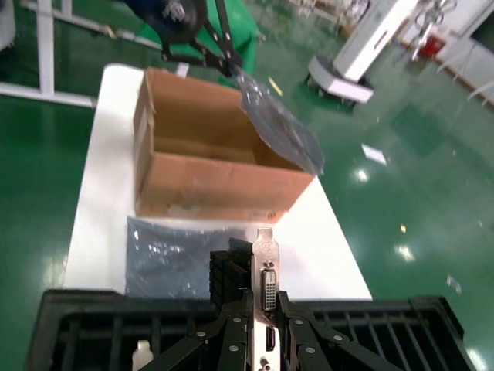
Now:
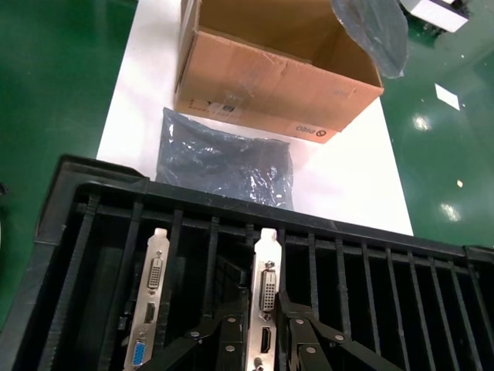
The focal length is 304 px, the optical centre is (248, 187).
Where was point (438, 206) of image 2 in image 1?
[390, 252]
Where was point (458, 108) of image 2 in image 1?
[384, 162]
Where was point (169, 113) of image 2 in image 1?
[133, 221]
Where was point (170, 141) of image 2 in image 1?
[137, 247]
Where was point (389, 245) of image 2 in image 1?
[347, 311]
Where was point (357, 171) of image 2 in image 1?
[309, 243]
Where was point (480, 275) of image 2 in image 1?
[429, 322]
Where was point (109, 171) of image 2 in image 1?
[90, 296]
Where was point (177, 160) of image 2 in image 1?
[145, 265]
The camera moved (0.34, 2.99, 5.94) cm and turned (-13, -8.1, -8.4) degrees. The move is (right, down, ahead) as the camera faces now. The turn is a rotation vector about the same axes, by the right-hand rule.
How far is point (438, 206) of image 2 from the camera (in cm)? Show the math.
Same point in image 1: (390, 252)
Lens distortion: small
With the camera's turn undone = (390, 252) rotated by (13, 8.1, 8.4) degrees = (434, 209)
Shift in x = 434 - 438 = -4 px, too small to triangulate
Estimated depth ≈ 181.9 cm
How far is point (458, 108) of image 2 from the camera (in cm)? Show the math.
Same point in image 1: (384, 162)
Lens distortion: small
With the camera's turn undone = (384, 162) rotated by (13, 8.1, 8.4) degrees = (454, 112)
Shift in x = 454 - 458 = -4 px, too small to triangulate
Estimated depth ≈ 244.1 cm
